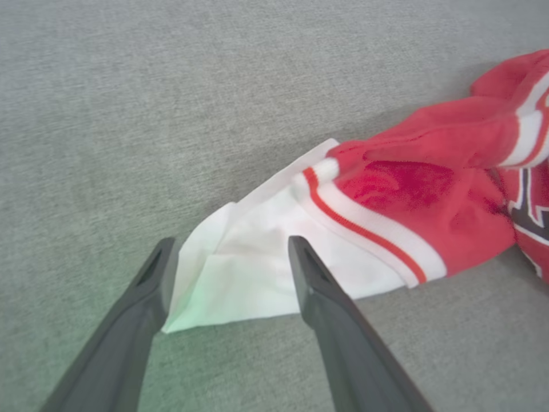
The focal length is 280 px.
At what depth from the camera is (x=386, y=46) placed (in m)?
0.226

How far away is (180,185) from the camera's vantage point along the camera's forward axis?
0.149 metres

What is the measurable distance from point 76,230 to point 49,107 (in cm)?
8.1

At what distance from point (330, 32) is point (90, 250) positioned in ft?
0.737

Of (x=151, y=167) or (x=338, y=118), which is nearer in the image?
(x=151, y=167)

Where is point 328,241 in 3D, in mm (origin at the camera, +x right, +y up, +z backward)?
(26, -17, -145)

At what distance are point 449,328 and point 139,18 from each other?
0.915 feet

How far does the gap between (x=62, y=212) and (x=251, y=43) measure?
16.5 centimetres

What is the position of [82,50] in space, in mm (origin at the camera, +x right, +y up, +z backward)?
(-126, 104, -165)

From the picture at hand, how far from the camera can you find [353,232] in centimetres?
14.6

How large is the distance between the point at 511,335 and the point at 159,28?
0.296m

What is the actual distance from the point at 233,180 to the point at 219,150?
21 millimetres

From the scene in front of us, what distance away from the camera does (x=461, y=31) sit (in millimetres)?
256

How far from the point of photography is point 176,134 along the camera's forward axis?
0.159 metres

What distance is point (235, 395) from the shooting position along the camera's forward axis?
0.417 feet

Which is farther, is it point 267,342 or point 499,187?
point 499,187

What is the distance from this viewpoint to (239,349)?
0.133m

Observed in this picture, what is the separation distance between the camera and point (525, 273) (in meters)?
0.189

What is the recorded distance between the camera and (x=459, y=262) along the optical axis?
153mm

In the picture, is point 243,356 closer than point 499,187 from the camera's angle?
Yes

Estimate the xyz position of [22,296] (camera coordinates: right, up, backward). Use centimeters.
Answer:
(-11.8, -4.3, -11.6)
